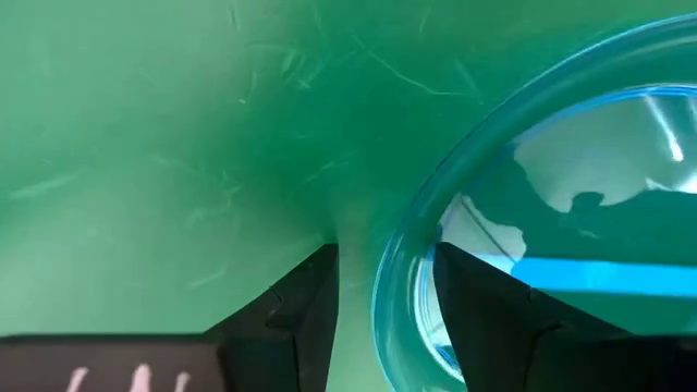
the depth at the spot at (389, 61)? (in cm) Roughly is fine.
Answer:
Somewhere near 8 cm.
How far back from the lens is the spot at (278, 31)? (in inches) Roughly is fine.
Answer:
About 3 in from the camera.
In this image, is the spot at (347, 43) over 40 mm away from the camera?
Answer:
yes
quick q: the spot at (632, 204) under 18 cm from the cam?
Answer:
yes
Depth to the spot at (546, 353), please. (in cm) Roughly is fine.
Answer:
Roughly 5 cm.
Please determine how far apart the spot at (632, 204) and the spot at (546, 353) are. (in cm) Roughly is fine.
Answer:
That's roughly 8 cm.
